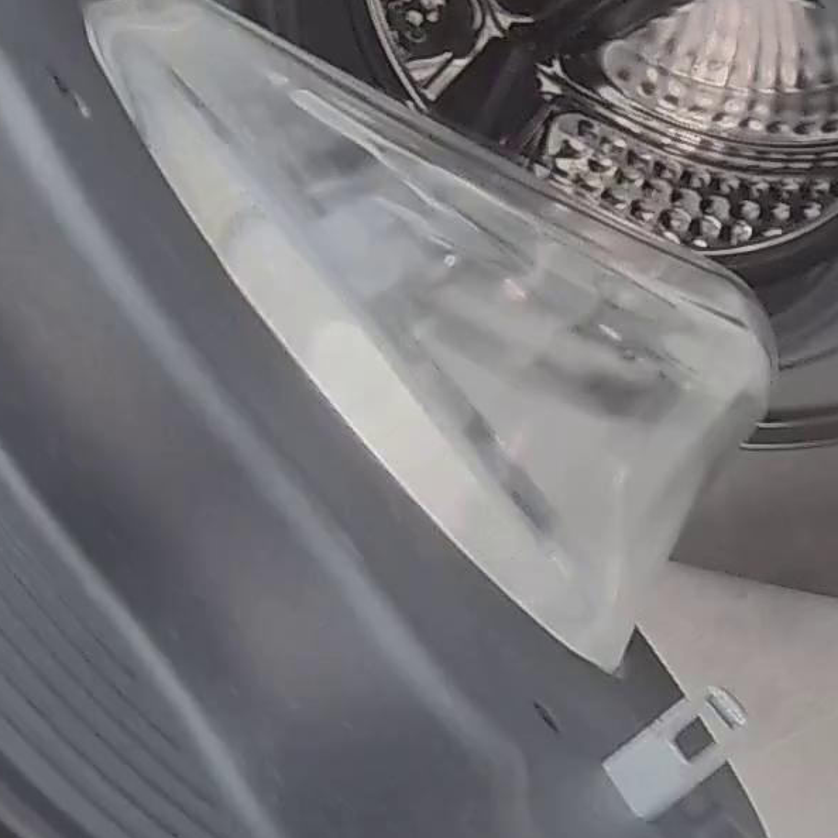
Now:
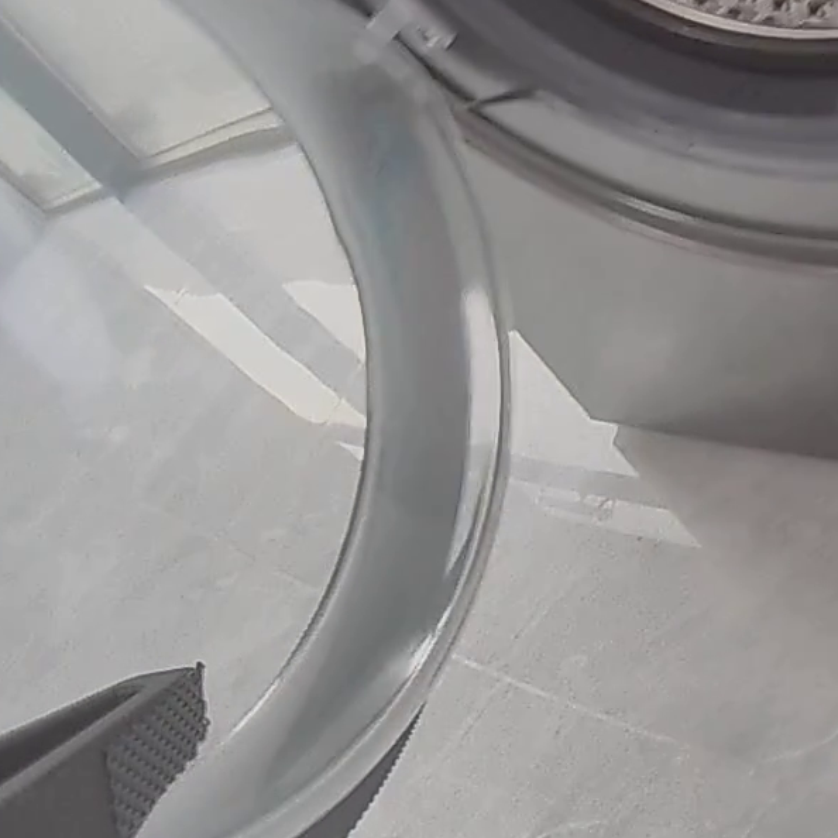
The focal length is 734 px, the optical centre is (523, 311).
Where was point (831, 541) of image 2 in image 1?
[699, 634]
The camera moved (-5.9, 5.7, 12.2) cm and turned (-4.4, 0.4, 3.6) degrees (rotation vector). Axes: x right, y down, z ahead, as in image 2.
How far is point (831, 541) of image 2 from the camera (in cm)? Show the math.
Same point in image 1: (699, 634)
Lens distortion: too large to triangulate
Depth ≈ 49.7 cm
